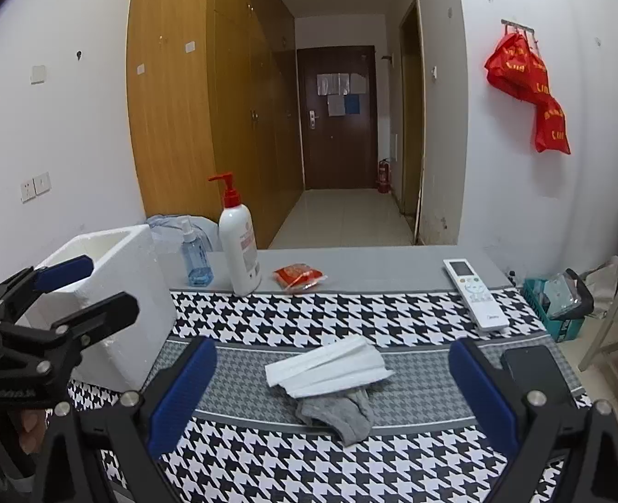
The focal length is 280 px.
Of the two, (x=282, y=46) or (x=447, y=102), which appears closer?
(x=447, y=102)

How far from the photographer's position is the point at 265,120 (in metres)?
2.20

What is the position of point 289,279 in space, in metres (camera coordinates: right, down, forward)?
(-0.032, 0.046, 0.460)

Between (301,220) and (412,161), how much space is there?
50.48 inches

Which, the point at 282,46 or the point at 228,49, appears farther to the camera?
the point at 282,46

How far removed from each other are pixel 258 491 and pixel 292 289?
322 mm

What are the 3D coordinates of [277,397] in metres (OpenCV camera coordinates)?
(-0.037, 0.159, 0.279)

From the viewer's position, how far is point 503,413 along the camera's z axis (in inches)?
2.23

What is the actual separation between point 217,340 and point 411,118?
266.2cm

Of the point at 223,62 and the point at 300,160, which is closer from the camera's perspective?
the point at 223,62

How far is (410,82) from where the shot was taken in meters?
2.19

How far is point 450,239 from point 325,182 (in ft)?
8.88

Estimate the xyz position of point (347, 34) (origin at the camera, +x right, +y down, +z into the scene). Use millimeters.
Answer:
(440, -2893, 2915)

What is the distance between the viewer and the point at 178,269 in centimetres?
56.9

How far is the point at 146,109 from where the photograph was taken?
4.253 feet

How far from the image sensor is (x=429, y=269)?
0.48m

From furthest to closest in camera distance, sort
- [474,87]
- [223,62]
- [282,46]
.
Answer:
1. [282,46]
2. [223,62]
3. [474,87]

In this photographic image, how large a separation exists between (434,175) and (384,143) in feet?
7.01

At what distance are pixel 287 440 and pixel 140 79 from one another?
1.83 meters

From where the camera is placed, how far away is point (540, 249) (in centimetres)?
121.4

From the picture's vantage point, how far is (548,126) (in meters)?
0.86

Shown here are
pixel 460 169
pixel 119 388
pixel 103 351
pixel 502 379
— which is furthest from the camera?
pixel 460 169

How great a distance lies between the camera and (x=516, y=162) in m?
1.05
